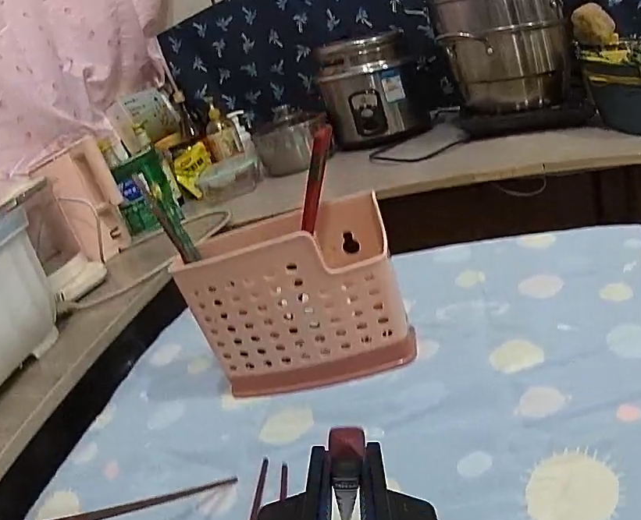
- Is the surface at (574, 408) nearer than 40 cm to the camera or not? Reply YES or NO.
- YES
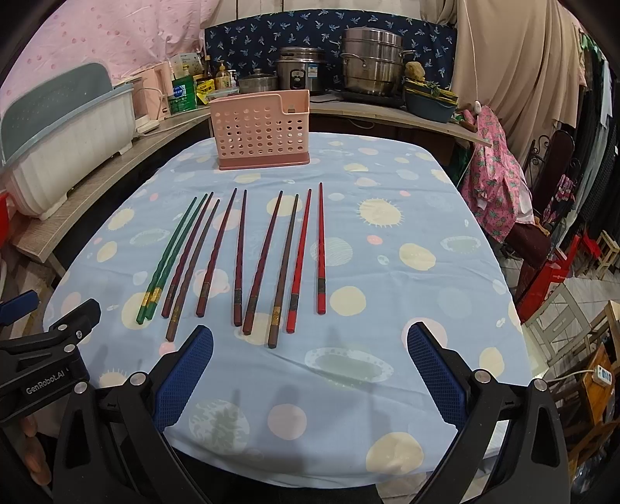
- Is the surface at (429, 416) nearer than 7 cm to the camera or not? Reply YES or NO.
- NO
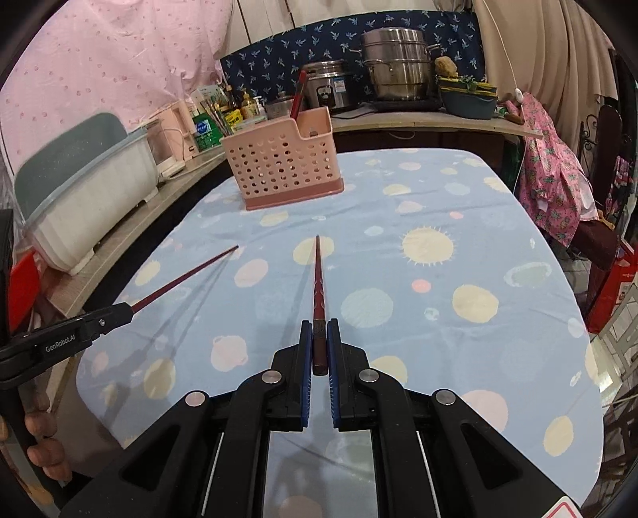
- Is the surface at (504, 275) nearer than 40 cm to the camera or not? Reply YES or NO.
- YES
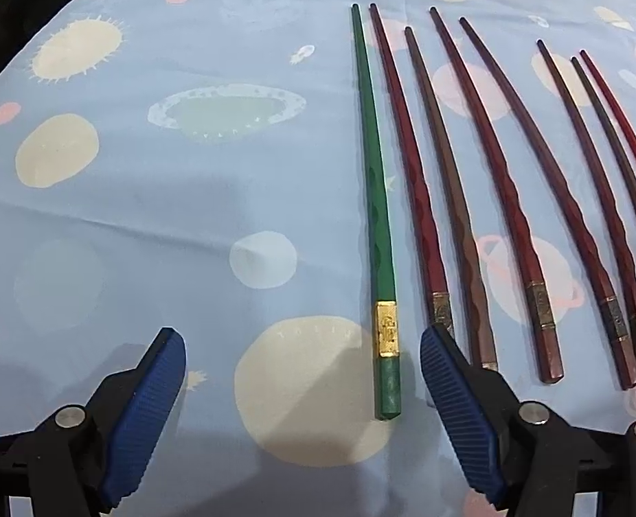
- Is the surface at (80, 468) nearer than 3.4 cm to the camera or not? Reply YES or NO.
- NO
